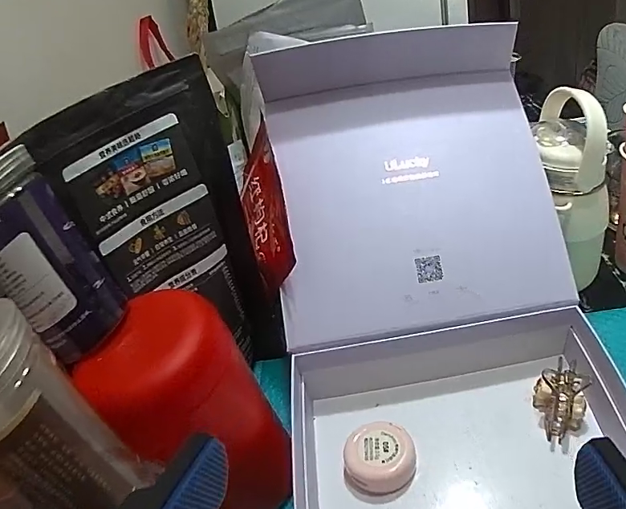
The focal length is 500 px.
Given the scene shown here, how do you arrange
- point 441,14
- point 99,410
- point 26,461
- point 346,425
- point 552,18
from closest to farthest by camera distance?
point 26,461, point 99,410, point 346,425, point 441,14, point 552,18

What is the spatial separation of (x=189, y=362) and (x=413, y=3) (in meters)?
0.884

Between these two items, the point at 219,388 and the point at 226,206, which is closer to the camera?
the point at 219,388

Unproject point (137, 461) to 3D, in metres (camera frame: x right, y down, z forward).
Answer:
(-0.092, 0.100, 0.222)

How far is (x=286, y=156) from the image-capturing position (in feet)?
1.325

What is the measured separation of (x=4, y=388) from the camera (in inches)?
6.28

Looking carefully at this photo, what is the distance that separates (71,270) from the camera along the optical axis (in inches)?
9.90

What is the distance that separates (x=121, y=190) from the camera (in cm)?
31.1

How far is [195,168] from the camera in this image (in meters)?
0.334

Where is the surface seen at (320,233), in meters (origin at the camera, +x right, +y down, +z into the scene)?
(0.006, -0.016, 0.377)

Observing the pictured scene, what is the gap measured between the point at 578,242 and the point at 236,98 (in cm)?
42.3

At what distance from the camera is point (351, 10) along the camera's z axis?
520 millimetres

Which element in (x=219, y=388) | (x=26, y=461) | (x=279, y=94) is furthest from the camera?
(x=279, y=94)

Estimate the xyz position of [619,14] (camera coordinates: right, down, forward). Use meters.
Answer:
(1.420, -1.233, 1.854)

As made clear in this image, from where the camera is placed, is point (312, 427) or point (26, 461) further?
point (312, 427)

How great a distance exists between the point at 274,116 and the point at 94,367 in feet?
0.860

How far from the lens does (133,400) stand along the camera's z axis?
233 millimetres

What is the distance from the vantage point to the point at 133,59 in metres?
0.713

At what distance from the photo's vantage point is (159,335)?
0.856ft

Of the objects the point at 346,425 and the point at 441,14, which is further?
the point at 441,14

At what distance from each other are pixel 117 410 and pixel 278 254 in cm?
17.4

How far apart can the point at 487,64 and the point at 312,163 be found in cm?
18.1

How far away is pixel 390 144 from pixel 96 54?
17.86 inches
